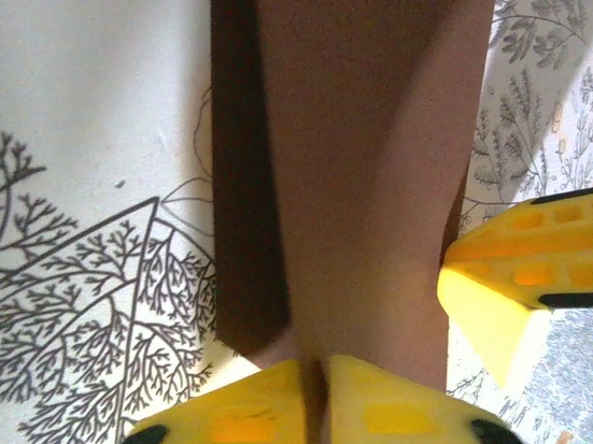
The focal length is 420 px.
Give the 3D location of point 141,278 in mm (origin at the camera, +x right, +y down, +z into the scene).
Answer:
(-27, 10, 75)

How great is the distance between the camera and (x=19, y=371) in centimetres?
6.5

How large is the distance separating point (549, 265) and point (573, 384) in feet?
0.10

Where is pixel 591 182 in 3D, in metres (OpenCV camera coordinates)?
(0.177, -0.024, 0.243)

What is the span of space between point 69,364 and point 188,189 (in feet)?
0.12

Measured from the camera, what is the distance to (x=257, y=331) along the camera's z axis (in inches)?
3.72

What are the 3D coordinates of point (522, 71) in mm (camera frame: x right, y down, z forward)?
(87, -58, 157)

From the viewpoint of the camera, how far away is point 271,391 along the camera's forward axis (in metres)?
0.07

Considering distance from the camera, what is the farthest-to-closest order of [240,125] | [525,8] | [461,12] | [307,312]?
[525,8] → [461,12] → [307,312] → [240,125]

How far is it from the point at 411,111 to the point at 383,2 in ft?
0.10

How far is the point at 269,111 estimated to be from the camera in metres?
0.09

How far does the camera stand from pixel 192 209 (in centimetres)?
7.9

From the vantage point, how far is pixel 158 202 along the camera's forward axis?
74mm

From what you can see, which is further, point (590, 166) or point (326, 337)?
point (590, 166)

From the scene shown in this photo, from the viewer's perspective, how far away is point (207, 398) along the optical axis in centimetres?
7.4

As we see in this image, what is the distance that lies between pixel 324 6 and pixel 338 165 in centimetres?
3.5

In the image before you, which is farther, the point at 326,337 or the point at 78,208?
the point at 326,337

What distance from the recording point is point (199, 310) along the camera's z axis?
8.4 cm

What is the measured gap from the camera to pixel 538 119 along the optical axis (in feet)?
0.57

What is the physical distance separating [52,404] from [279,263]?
49 millimetres

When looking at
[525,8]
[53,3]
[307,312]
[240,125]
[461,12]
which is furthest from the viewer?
[525,8]

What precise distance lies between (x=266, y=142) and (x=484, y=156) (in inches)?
3.82
